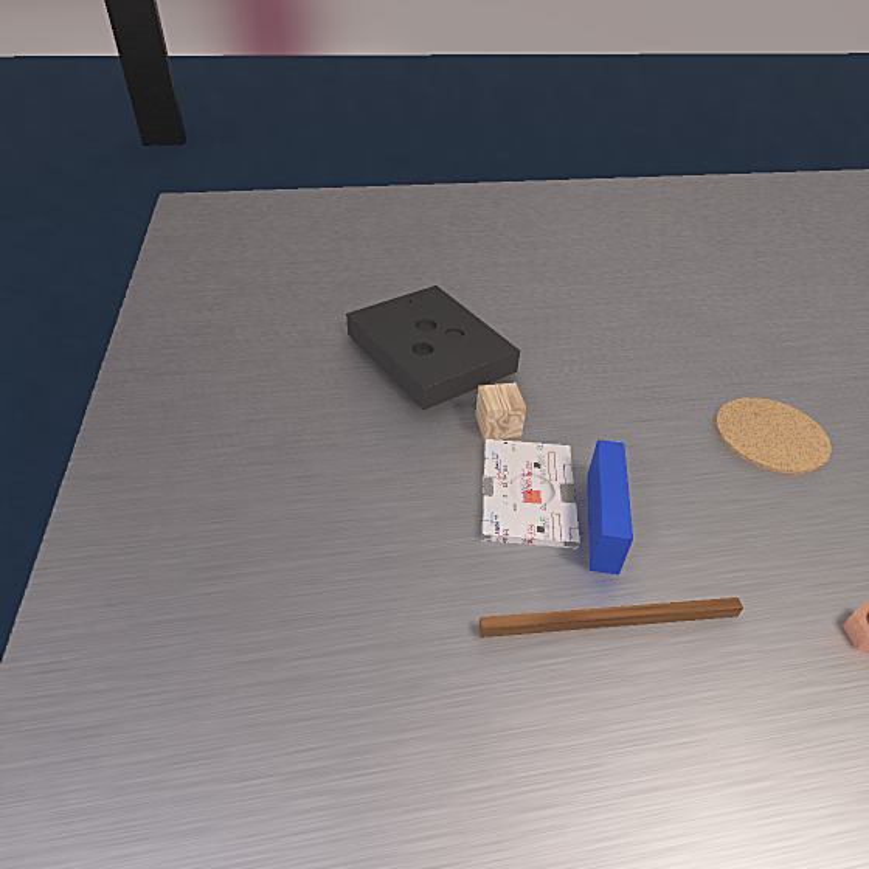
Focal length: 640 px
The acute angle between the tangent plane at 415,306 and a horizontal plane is 0°.
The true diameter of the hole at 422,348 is 22 mm.
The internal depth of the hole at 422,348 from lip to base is 9 mm.
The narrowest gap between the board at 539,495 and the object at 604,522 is 8 mm.
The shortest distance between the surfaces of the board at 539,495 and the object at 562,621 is 60 mm.
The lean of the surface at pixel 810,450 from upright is 90°.
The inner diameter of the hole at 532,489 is 38 mm.
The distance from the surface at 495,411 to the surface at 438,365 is 90 mm.
